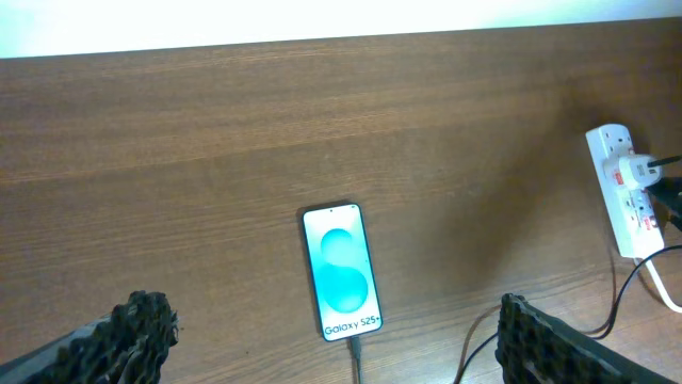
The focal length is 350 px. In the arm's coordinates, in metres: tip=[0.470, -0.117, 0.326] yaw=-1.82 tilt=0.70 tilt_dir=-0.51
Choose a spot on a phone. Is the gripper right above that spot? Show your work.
Phone: pixel (346, 297)
Spot straight below the gripper: (280, 280)
Offset right in the image ≈ 0.079 m
Offset up in the image ≈ -0.019 m
Image right, in the arm's axes = (cos(yaw), sin(yaw)) = (cos(-1.82), sin(-1.82)) = (-0.247, -0.969)
Image up, in the arm's axes = (-sin(yaw), cos(yaw)) = (0.969, -0.247)
Move = offset right × image right + offset up × image up = 0.079 × (-0.247, -0.969) + (-0.019) × (0.969, -0.247) = (-0.038, -0.072) m
Goal = tip + move = (0.470, -0.117) + (-0.038, -0.072) = (0.432, -0.189) m
Length of the move = √((-0.038)² + (-0.072)²) = 0.081 m
Lined up (within 0.02 m)? 0.081 ≥ 0.02, so no
